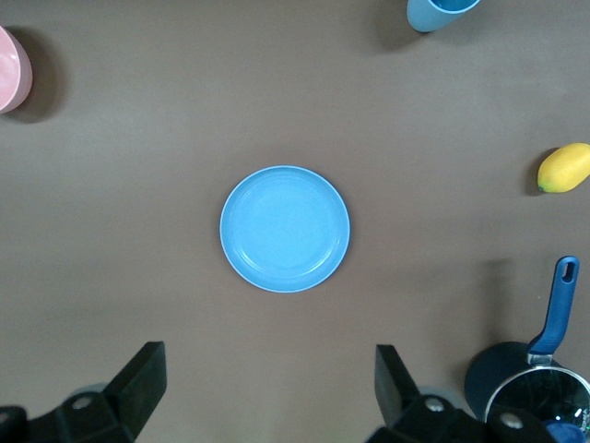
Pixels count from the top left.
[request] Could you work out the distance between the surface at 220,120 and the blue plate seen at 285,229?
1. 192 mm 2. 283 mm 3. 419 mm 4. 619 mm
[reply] 1
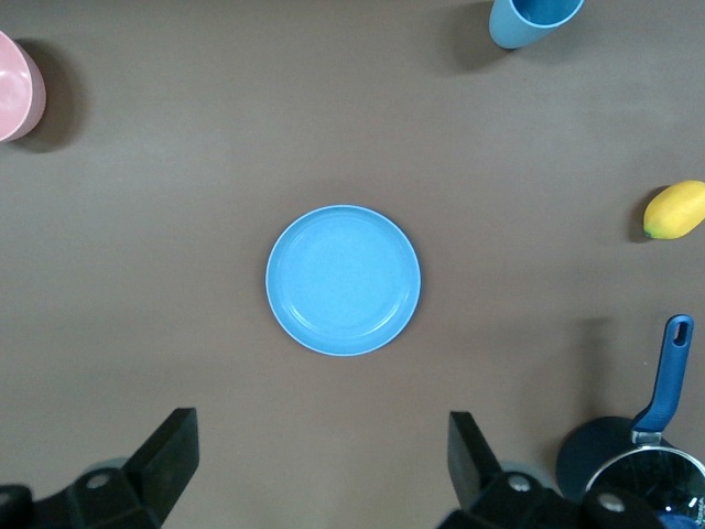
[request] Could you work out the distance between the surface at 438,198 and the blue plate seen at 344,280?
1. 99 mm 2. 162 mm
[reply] 2
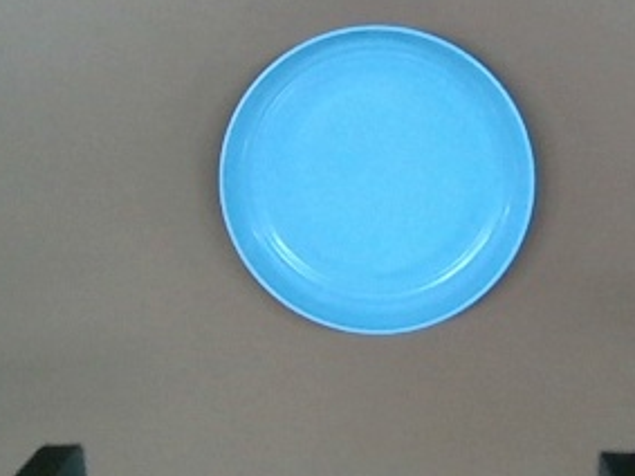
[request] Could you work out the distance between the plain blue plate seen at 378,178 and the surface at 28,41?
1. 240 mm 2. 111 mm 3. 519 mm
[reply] 1
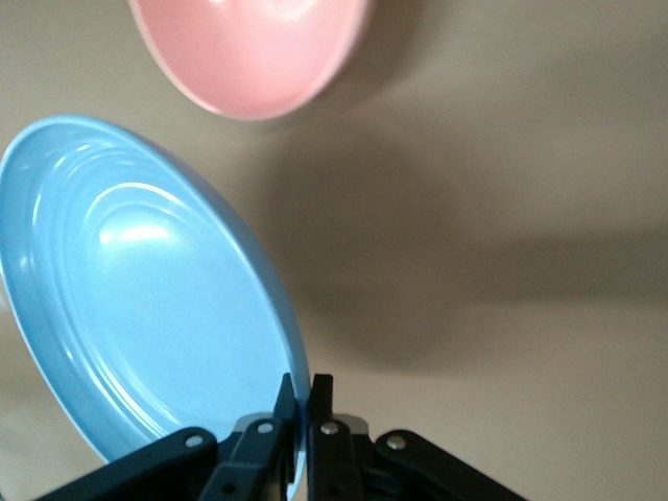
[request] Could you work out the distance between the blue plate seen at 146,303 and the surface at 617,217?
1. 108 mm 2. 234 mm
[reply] 2
